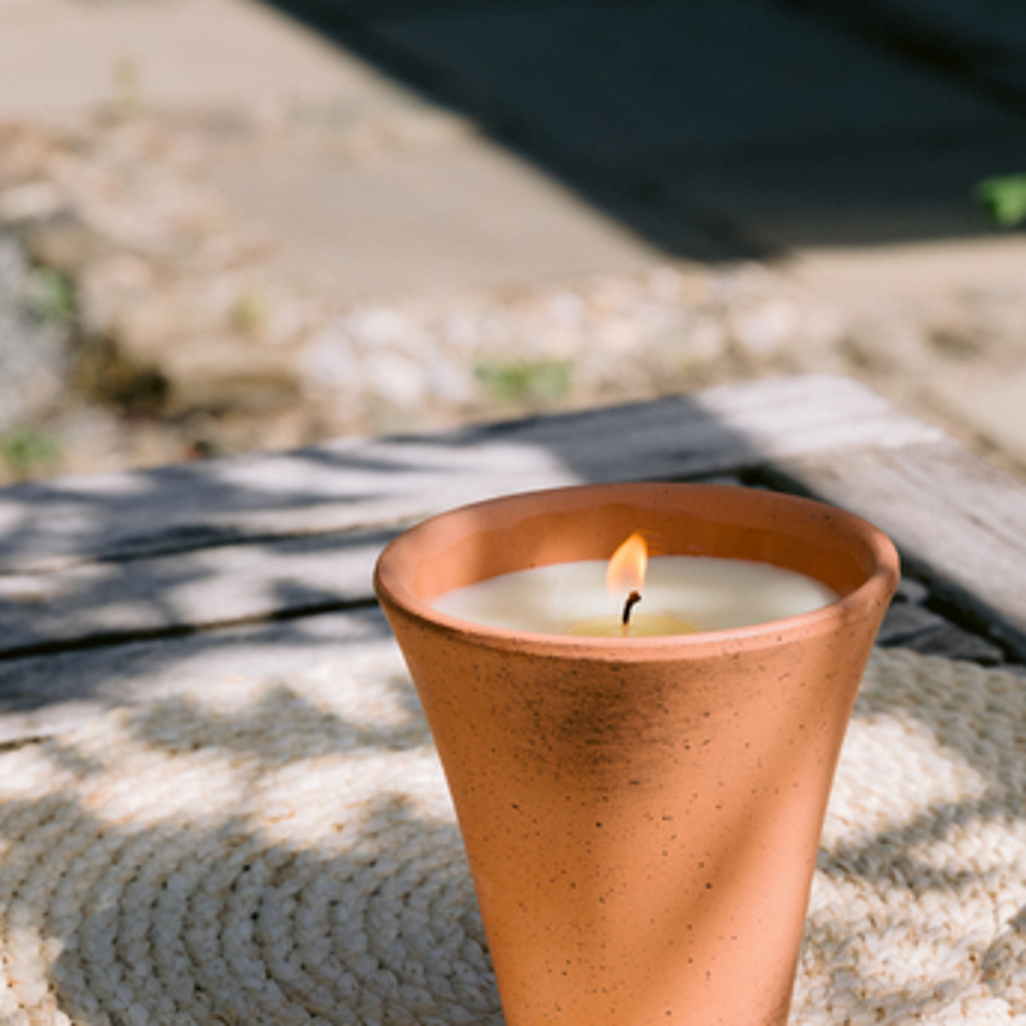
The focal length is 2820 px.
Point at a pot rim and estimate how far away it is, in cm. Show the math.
Location: (648, 645)
Edges: (374, 586), (899, 574)
Size in pixels = sqrt((899 - 374)^2 + (586 - 574)^2) = 525 px
True size: about 11.3 cm
Depth = focal length * true size / size in pixels = 2820 * 11.3 / 525 = 60.7 cm
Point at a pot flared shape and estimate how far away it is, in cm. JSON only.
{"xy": [639, 782], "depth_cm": 60.5}
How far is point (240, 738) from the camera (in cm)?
78.3
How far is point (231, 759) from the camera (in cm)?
77.2
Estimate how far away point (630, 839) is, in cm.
61.3
